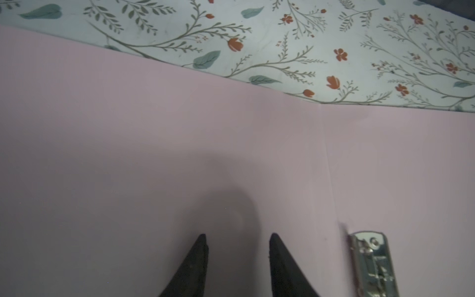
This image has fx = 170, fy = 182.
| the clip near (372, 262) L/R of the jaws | Right |
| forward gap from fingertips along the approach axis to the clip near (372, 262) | 0.9 cm |
